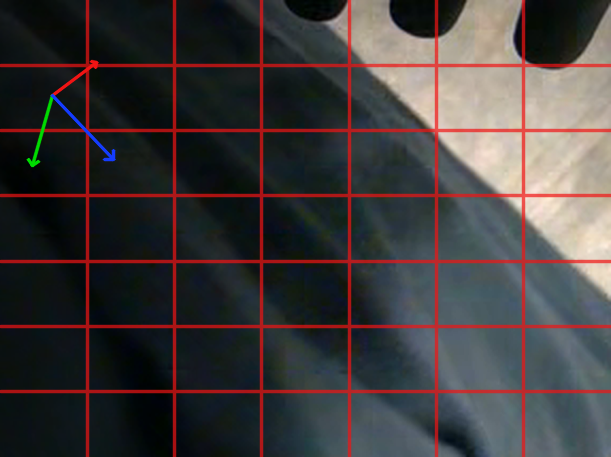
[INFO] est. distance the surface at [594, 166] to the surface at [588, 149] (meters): 0.015
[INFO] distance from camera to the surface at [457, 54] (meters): 0.761
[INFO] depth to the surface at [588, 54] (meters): 0.717
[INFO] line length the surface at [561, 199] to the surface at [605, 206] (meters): 0.033
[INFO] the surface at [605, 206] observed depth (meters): 0.696
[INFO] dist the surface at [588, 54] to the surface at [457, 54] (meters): 0.103
